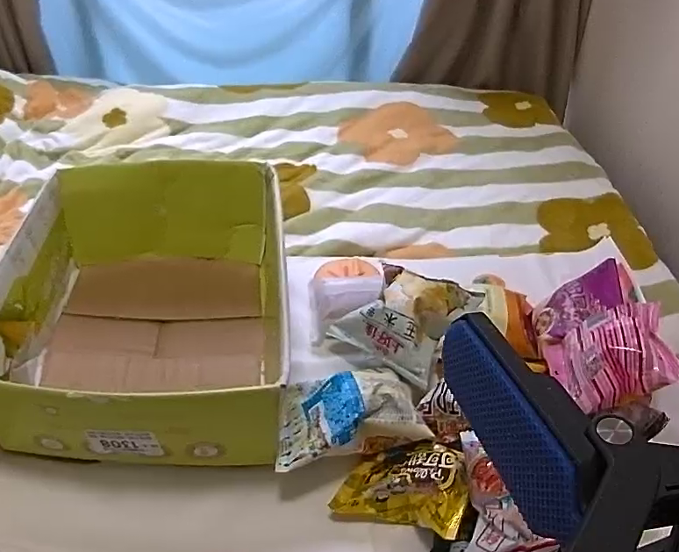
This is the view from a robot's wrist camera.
[request] What's the camera's distance to the surface at column 313, row 25? Measure in cm. Roughly is fine.
[reply] 157 centimetres
[request] What's the distance to the surface at column 164, row 381 from the camera position? Measure in cm. Roughly is fine.
[reply] 52 centimetres
[request] By what amount is the surface at column 274, row 68 deeper than the surface at column 259, row 192? Measure in cm. Roughly is fine.
[reply] 99 centimetres
[request] Based on this photo, what's the distance between the surface at column 313, row 25 and the surface at column 611, row 27? Measure in cm. Roughly is fine.
[reply] 93 centimetres
[request] From where this photo was taken, how far away is the surface at column 604, row 192? Measure in cm. Roughly is fine.
[reply] 117 centimetres
[request] What's nearer the camera in this picture, the surface at column 611, row 27 or the surface at column 421, row 503?
[reply] The surface at column 421, row 503
